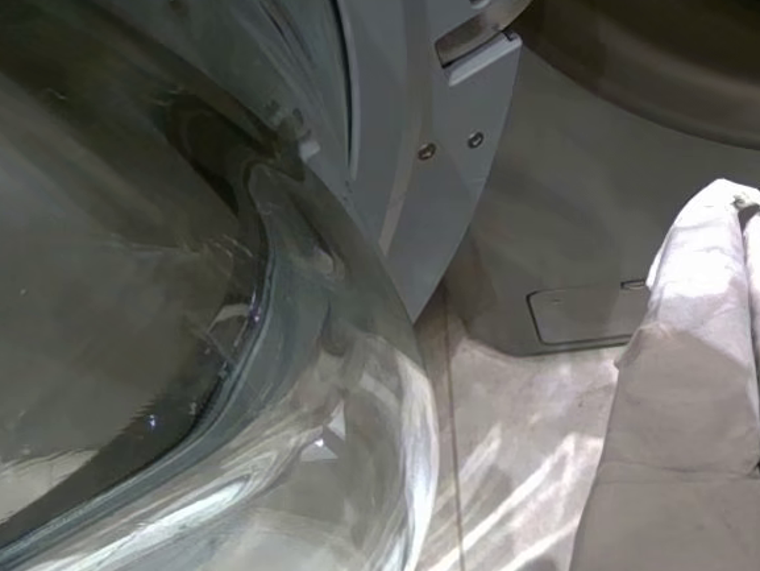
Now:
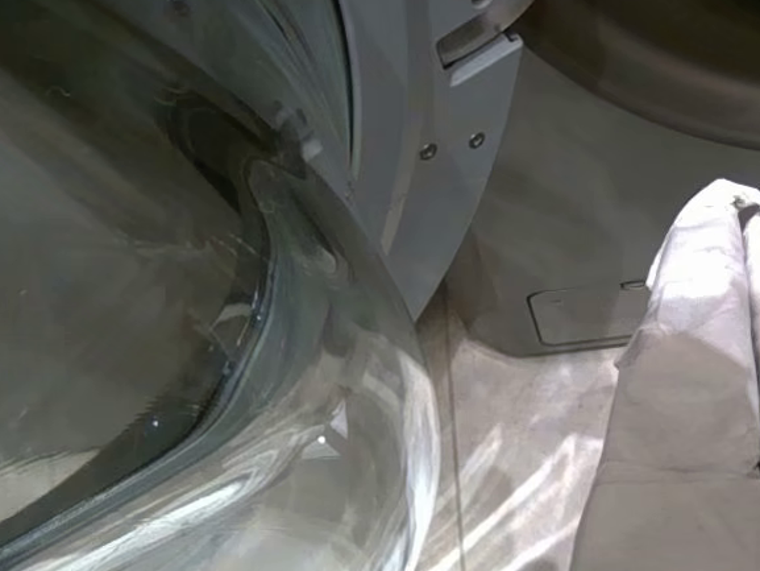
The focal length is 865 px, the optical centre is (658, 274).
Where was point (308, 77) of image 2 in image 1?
[306, 77]
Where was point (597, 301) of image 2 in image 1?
[596, 300]
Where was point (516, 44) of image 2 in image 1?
[515, 43]
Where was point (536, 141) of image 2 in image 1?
[536, 141]
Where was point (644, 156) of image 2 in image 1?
[644, 155]
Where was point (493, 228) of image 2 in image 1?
[492, 228]
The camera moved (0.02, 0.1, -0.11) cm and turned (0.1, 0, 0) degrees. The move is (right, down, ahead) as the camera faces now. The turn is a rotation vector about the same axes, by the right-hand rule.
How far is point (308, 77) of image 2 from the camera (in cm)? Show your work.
In image 1: (306, 77)
Lens distortion: small
Without the rotation = (306, 77) rotated by (-0.1, 0, 0) degrees = (306, 79)
Shift in x = 306 - 308 = -2 px, too small to triangulate
Depth ≈ 25.9 cm
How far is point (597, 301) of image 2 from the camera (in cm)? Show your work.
In image 1: (596, 300)
Lens distortion: small
Without the rotation = (596, 300) rotated by (-0.1, 0, 0) degrees = (596, 302)
Shift in x = 596 - 597 = -1 px, too small to triangulate
Depth ≈ 66.9 cm
